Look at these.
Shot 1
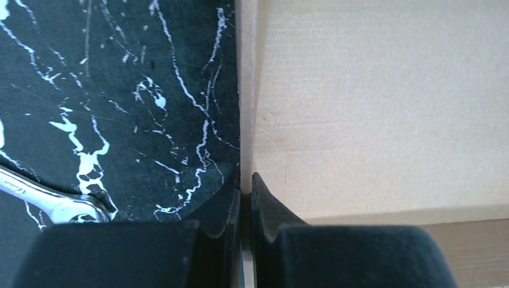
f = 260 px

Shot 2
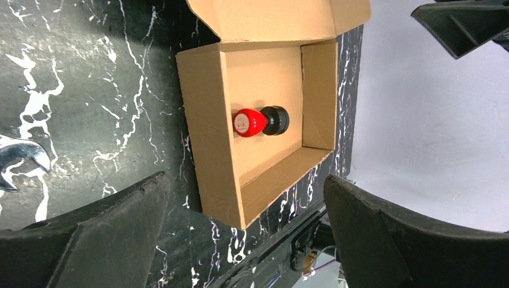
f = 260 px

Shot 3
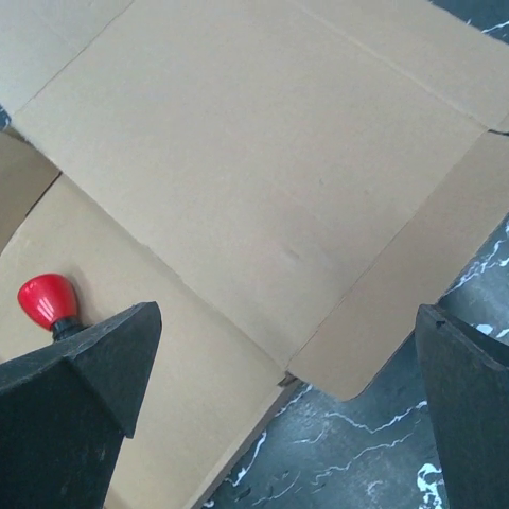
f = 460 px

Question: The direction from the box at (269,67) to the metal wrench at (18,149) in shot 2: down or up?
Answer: down

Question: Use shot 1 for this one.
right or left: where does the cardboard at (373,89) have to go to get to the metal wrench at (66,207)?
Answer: left

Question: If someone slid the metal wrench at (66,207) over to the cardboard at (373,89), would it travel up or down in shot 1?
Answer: up

